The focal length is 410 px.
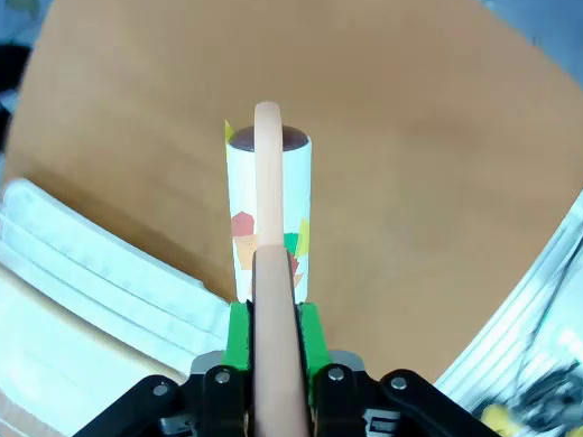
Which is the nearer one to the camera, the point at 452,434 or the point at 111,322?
the point at 452,434

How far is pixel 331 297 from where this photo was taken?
428 mm

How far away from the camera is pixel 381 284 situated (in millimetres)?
418

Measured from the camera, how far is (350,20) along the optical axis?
32.7 cm

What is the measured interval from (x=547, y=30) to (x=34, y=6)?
1548 millimetres

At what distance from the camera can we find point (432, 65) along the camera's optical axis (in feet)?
1.095

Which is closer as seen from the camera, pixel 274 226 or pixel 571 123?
pixel 274 226

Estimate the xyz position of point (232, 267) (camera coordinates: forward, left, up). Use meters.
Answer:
(0.426, 0.062, -0.052)

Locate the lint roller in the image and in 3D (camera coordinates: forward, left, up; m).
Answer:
(268,207), at (0.164, 0.009, 0.004)

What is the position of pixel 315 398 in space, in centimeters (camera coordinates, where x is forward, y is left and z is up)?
(9.7, -0.6, -4.6)

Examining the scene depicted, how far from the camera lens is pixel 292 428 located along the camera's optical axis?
9.1 centimetres

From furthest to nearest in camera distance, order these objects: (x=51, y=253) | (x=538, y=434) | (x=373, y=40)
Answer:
(x=538, y=434), (x=51, y=253), (x=373, y=40)

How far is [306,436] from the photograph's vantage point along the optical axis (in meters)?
0.091

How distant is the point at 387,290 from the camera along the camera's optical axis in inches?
16.55

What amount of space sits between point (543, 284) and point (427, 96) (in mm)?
343

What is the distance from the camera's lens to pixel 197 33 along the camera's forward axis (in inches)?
13.37

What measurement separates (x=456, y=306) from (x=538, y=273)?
0.568 ft

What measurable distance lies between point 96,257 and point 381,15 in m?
0.387

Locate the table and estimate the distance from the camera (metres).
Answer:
(406, 140), 0.361 metres
